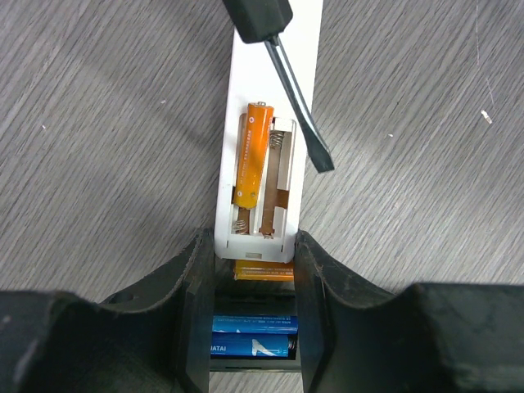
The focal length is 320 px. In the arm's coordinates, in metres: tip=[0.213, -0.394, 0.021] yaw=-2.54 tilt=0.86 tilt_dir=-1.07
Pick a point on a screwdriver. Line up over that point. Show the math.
Screwdriver: at (259, 20)
Going straight down, the gripper lands at: (255, 237)
Offset right in the picture: about -0.007 m
Offset up in the picture: about 0.061 m
Picture right, in the arm's axes = (cos(yaw), sin(yaw)) = (cos(-2.54), sin(-2.54)) = (-0.824, -0.566)
Picture up, in the arm's axes = (-sin(yaw), cos(yaw)) = (0.566, -0.824)
Move = offset right * picture right + offset up * picture up = -0.007 * (-0.824, -0.566) + 0.061 * (0.566, -0.824) = (0.040, -0.046) m
Goal = tip + move = (0.213, -0.394) + (0.040, -0.046) = (0.253, -0.440) m
Length of the move = sqrt(0.040^2 + (-0.046)^2) = 0.061 m
Lined up to begin with (within 0.02 m)? 0.061 >= 0.02, so no
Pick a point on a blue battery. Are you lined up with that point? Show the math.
Blue battery: at (226, 344)
Going straight down, the gripper lands at: (255, 237)
Offset right in the picture: about -0.013 m
Offset up in the picture: about -0.048 m
Picture right, in the arm's axes = (cos(yaw), sin(yaw)) = (cos(-2.54), sin(-2.54)) = (-0.824, -0.566)
Picture up, in the arm's axes = (-sin(yaw), cos(yaw)) = (0.566, -0.824)
Move = offset right * picture right + offset up * picture up = -0.013 * (-0.824, -0.566) + (-0.048) * (0.566, -0.824) = (-0.016, 0.047) m
Goal = tip + move = (0.213, -0.394) + (-0.016, 0.047) = (0.197, -0.347) m
Length of the move = sqrt((-0.016)^2 + 0.047^2) = 0.050 m
Lined up (within 0.02 m)? 0.050 >= 0.02, so no
